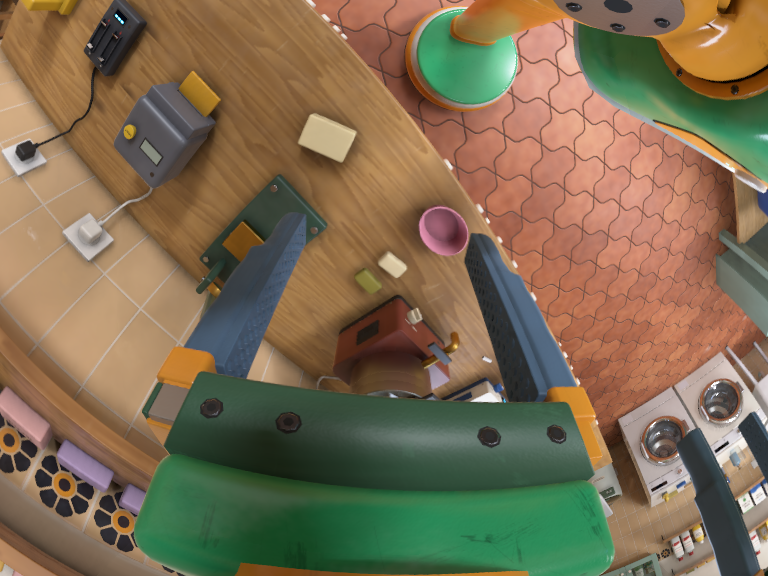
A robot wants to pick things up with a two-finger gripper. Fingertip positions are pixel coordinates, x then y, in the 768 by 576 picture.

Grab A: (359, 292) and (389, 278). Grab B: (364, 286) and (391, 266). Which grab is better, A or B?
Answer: A

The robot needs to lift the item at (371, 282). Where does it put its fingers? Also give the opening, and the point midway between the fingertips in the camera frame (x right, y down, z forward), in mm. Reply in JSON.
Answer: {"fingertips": [[357, 286], [378, 272]], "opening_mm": 55, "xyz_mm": [-31, -17, 667]}

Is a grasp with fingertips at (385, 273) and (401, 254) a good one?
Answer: Yes

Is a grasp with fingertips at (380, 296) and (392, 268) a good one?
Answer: No

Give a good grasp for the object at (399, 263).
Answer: [[383, 273], [402, 254]]

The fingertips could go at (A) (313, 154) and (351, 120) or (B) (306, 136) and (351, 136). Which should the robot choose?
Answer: A

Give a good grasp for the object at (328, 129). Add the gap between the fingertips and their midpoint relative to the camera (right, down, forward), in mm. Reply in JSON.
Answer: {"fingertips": [[320, 156], [337, 115]], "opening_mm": 75, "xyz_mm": [-90, -246, 510]}

